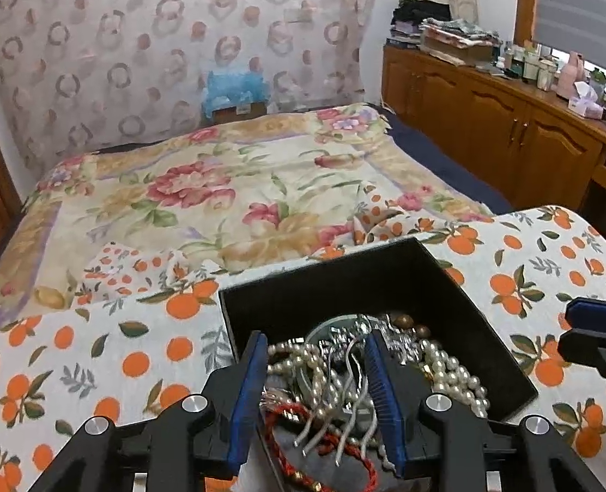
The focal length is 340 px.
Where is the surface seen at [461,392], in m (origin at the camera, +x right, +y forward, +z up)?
(0.088, 0.158, -0.081)

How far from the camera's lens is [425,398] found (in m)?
0.075

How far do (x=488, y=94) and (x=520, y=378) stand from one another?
1562mm

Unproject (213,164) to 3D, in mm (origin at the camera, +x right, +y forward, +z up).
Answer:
(-292, 1051, 268)

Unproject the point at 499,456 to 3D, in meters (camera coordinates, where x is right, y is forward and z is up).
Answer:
(0.046, 0.058, -0.050)

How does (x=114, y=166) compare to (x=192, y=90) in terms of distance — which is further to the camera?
(x=192, y=90)

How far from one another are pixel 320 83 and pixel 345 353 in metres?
1.968

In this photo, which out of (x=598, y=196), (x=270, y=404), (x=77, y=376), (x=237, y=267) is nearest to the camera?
(x=270, y=404)

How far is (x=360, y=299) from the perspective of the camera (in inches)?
8.55

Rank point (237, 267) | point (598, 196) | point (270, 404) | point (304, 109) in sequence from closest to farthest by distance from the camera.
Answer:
point (270, 404), point (237, 267), point (598, 196), point (304, 109)

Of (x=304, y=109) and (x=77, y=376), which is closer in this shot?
(x=77, y=376)

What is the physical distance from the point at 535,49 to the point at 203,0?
1839 mm

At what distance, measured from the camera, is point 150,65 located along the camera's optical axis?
1.528 metres

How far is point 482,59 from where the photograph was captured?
1355 millimetres

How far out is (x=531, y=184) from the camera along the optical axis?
1.172m

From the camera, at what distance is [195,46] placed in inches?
61.78

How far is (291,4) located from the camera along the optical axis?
1562mm

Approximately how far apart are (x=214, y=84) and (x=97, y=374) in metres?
1.882

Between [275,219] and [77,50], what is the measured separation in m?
1.625

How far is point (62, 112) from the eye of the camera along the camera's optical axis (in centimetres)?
145.2

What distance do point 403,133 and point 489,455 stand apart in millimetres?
1305

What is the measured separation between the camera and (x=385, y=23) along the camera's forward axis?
1788 millimetres
